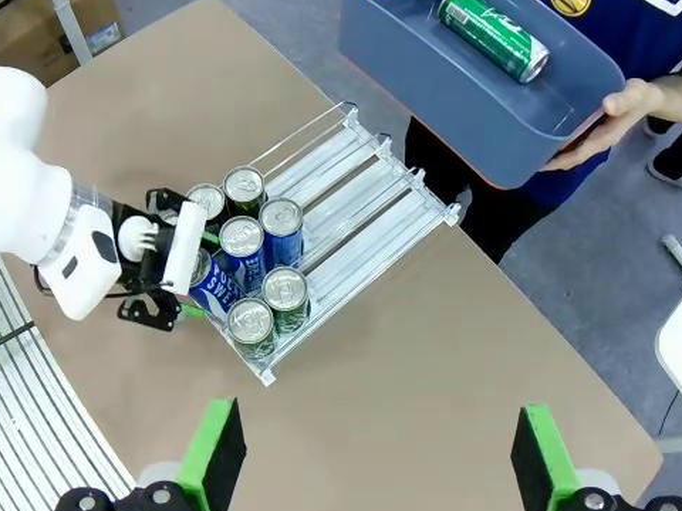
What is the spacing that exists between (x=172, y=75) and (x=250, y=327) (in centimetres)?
53.9

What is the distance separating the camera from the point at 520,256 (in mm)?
1770

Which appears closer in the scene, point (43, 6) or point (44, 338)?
point (44, 338)

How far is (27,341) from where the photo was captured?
772 mm

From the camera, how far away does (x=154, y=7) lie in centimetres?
204.5

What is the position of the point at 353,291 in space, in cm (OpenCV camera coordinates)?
(1.7, 5.0, 71.0)

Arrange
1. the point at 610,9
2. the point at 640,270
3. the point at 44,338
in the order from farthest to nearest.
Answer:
the point at 640,270
the point at 44,338
the point at 610,9

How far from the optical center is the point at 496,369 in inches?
26.97

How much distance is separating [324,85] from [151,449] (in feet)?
5.39

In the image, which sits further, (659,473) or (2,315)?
(659,473)

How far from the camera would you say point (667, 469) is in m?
1.50

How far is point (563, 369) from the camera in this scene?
2.263 feet

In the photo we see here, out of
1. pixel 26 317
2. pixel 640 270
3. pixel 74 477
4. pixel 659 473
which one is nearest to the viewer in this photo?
pixel 74 477

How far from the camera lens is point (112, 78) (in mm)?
835

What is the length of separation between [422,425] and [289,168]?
1.410ft

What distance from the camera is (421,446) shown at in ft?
2.10

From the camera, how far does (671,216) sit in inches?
75.00

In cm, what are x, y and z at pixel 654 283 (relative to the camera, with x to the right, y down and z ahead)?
(125.6, 10.2, 178.2)

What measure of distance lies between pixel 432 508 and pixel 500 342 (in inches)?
9.99

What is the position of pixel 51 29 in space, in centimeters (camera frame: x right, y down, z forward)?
(-112.2, -87.8, 161.6)

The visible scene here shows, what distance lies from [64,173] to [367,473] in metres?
0.50

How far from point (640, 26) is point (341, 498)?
69.7 cm
